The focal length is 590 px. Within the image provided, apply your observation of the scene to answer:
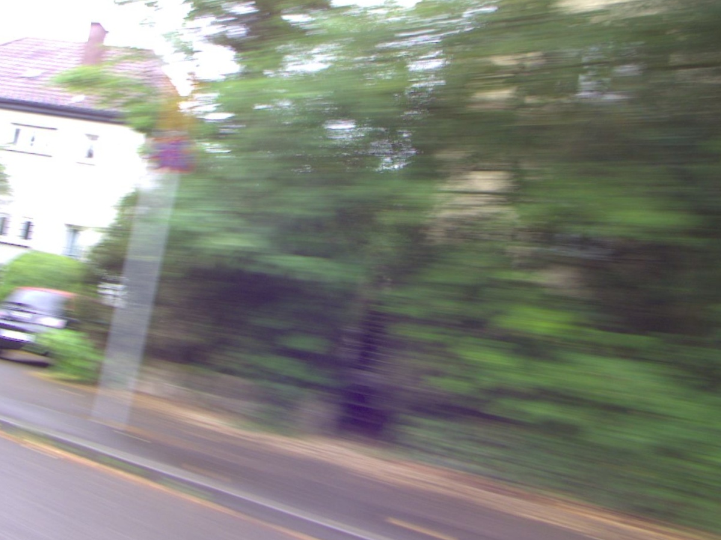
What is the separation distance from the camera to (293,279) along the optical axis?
7.81 metres

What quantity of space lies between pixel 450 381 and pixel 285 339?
234 cm

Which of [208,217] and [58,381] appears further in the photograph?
[58,381]

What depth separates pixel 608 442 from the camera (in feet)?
20.9

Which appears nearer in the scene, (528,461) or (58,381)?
(528,461)

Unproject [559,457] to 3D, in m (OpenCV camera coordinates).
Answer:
(2.06, 1.89, 6.39)

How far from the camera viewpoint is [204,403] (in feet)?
26.7

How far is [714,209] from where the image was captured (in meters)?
7.48

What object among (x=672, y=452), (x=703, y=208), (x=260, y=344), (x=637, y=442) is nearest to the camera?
(x=672, y=452)

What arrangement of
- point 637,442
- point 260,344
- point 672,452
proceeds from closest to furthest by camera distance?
point 672,452, point 637,442, point 260,344

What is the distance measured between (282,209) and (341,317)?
4.00 metres

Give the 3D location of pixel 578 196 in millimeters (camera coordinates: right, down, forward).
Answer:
(2088, -674, 6165)

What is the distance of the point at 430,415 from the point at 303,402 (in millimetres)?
1634

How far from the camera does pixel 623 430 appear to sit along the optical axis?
5.84 meters

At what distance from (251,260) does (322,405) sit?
2.20m

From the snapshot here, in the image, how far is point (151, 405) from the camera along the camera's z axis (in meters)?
7.83

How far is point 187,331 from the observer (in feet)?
26.8

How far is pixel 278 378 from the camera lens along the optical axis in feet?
24.6

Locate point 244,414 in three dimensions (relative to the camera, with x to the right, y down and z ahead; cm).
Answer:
(-159, 190, 786)

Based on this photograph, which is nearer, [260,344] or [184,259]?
[184,259]

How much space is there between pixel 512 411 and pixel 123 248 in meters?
5.87

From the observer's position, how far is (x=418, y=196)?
19.9 ft

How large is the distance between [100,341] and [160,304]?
1115mm
